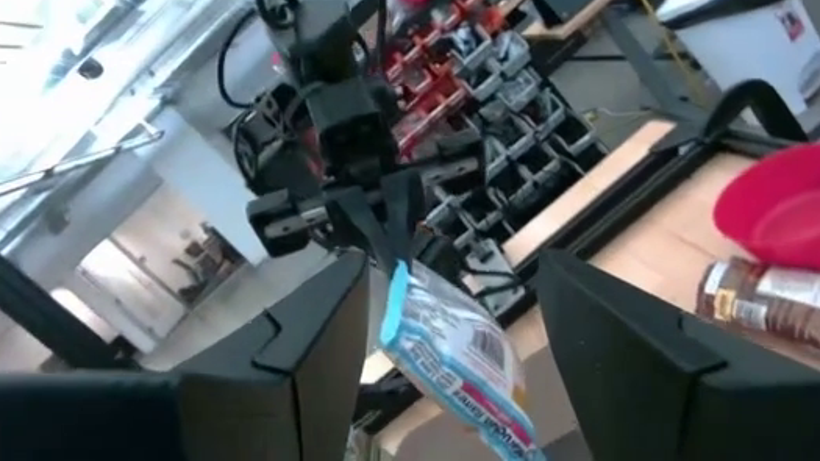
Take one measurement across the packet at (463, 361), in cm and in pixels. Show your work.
Real size: about 12.4 cm
Edges: (388, 286), (534, 431)
Size in pixels = sqrt((534 - 388)^2 + (431 - 286)^2) = 206 px
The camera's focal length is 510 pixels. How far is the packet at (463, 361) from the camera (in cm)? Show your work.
Distance from the camera = focal length * real size / size in pixels = 510 * 12.4 / 206 = 30.7 cm
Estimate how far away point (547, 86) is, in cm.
220.0
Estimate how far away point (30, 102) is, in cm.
380.2
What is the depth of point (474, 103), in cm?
219.8
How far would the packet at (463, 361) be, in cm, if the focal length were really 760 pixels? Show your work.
Distance from the camera = focal length * real size / size in pixels = 760 * 12.4 / 206 = 45.7 cm
